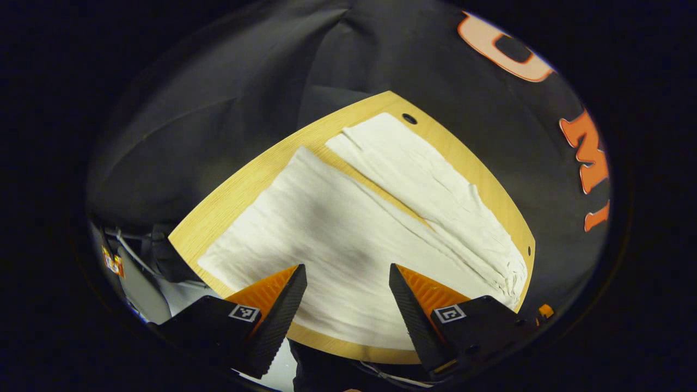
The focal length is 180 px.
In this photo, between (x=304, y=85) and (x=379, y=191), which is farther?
(x=304, y=85)

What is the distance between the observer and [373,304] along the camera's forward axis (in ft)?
0.685

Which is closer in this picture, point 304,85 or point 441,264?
point 441,264

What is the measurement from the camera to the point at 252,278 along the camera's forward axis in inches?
6.99

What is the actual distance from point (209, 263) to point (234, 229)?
68 millimetres

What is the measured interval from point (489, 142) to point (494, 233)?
1.213 ft

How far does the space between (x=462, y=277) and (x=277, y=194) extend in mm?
392

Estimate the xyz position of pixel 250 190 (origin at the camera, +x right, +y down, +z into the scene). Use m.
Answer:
(-0.145, -0.018, 0.229)

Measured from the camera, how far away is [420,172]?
35.0cm

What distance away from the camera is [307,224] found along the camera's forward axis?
9.23 inches

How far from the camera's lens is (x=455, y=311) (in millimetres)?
60

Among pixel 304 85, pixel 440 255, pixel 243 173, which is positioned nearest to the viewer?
pixel 243 173

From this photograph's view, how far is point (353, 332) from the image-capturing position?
0.180 meters

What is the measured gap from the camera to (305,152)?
0.916ft

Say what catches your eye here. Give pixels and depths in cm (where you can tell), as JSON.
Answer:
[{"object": "wooden table", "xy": [245, 179], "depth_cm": 23.2}, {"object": "gathered waist", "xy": [506, 277]}]

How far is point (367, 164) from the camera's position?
313 millimetres

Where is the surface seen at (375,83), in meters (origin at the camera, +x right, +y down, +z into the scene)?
(0.103, -0.504, 0.507)

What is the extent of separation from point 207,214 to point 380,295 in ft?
0.941
